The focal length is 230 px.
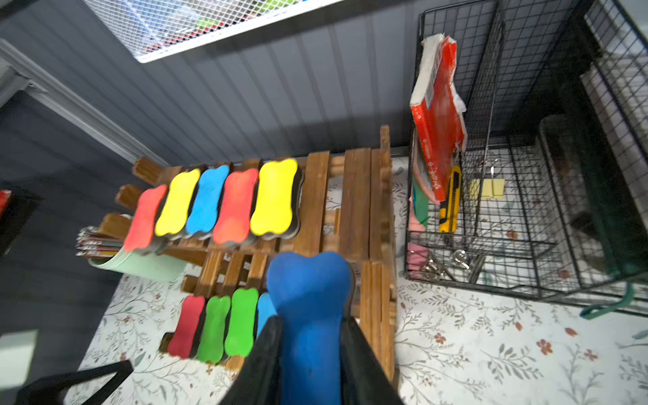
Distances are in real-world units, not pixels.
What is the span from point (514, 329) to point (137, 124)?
0.89m

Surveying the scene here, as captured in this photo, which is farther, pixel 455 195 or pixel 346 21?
pixel 455 195

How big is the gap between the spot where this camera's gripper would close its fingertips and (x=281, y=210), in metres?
0.11

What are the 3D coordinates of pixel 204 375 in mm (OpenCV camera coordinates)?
(-211, 320, 439)

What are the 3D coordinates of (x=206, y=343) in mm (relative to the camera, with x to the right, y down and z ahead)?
(-137, 174, 291)

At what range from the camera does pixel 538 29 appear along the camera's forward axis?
1.008 feet

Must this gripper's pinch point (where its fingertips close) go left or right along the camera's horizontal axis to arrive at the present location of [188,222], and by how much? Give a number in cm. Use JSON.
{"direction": "left", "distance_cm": 12.2}

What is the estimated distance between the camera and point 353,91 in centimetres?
42.7

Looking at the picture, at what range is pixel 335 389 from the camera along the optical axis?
7.3 cm

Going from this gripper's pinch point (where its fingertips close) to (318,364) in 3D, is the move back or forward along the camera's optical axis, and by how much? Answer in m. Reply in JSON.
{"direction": "back", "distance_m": 0.019}

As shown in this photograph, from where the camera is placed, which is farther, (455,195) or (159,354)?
(159,354)

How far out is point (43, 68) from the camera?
0.50m

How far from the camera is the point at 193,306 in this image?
319 millimetres

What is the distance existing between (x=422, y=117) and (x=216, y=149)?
0.55 meters

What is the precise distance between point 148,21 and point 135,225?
0.21 metres

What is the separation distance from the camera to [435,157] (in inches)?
13.62

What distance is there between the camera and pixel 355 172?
0.21 m

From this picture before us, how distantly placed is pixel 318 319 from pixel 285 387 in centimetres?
2.2

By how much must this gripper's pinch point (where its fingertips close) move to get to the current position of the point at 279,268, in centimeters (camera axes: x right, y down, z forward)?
(-1.5, -2.2, 0.4)

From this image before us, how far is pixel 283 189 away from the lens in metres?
0.20

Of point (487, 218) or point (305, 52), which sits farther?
point (487, 218)

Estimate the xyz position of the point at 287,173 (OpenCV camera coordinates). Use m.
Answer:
(-0.024, -0.022, 0.212)

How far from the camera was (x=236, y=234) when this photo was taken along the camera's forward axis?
0.649 ft

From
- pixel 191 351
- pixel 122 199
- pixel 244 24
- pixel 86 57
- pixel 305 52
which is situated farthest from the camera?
pixel 86 57

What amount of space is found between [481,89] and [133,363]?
2.821 ft

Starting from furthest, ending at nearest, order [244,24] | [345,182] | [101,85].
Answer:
[101,85], [244,24], [345,182]

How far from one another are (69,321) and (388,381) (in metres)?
0.82
